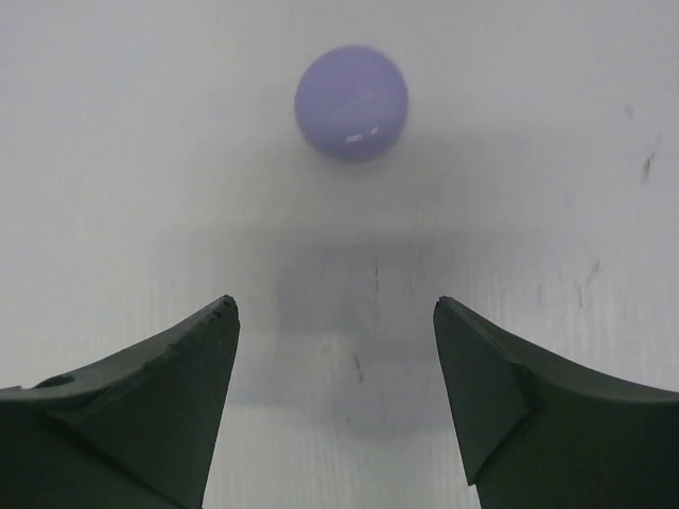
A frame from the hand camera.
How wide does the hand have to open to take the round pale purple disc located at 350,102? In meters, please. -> 0.051 meters
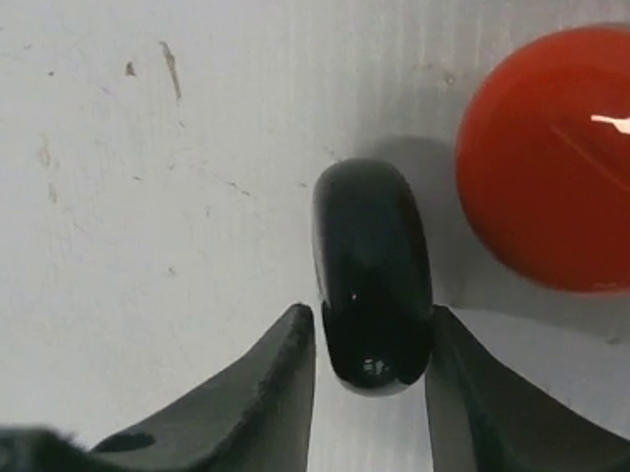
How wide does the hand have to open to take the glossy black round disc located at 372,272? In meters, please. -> 0.023 meters
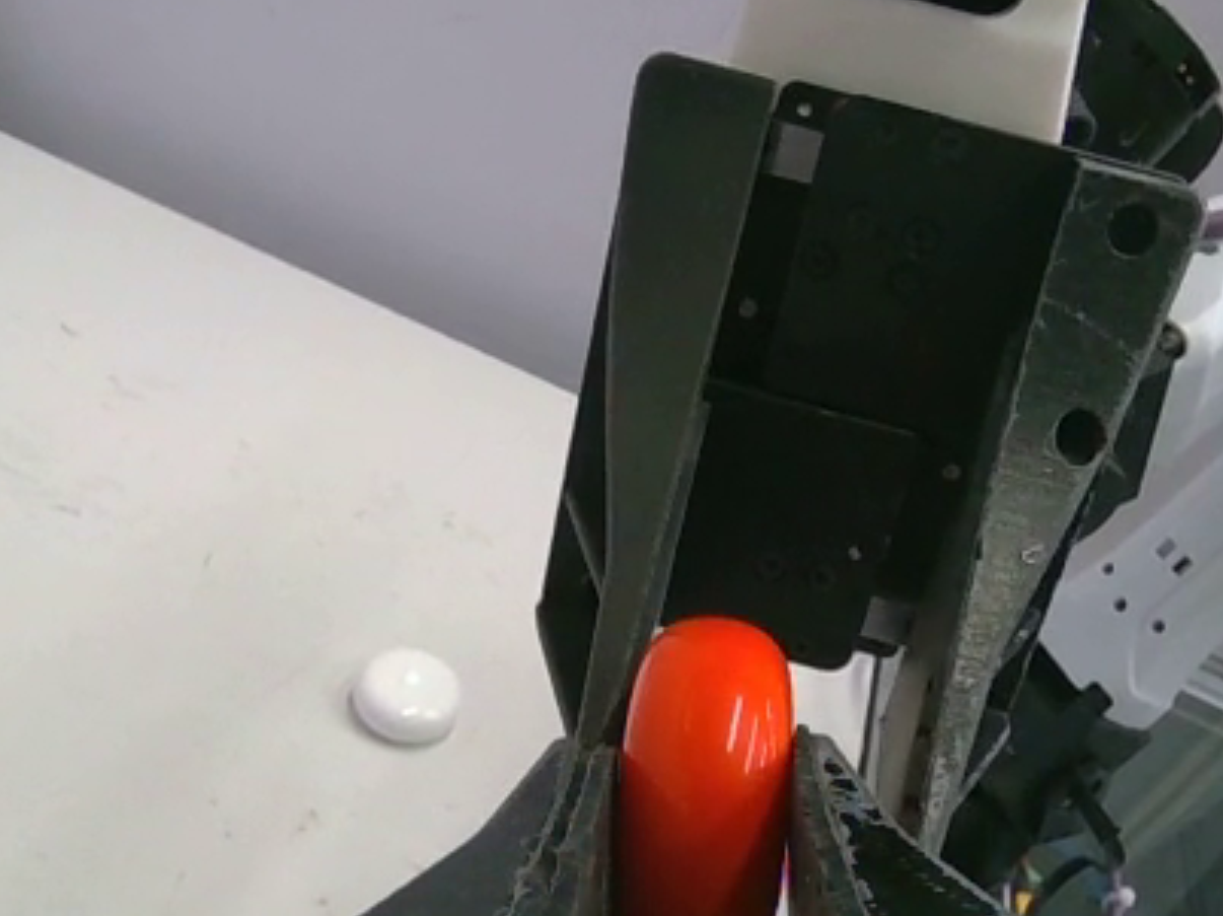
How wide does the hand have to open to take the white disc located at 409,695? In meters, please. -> 0.050 meters
